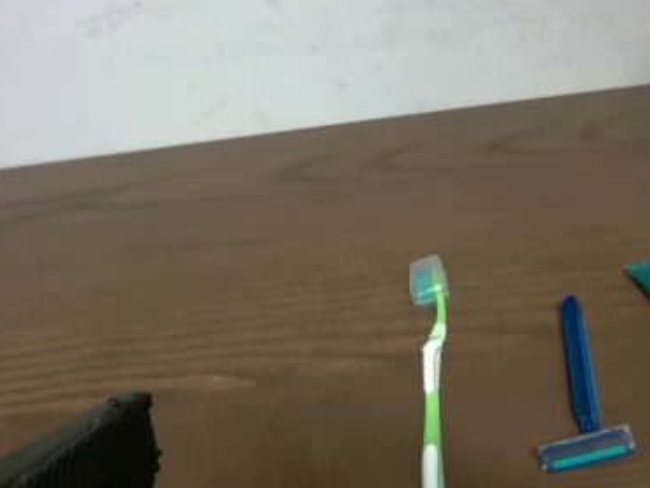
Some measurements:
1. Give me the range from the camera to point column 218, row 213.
About 20 in.
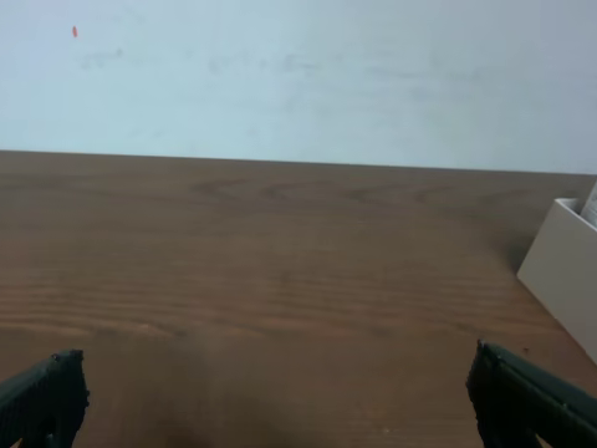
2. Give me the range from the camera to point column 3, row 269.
About 14 in.
